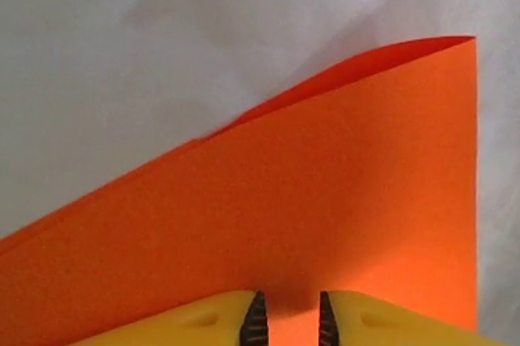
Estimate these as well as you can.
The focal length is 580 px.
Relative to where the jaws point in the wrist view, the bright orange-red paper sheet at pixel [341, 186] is 1.8 centimetres up.
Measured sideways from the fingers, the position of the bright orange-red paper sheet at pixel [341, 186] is 0.9 centimetres right.
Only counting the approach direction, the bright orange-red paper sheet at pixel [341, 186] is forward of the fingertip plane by 1.1 centimetres.
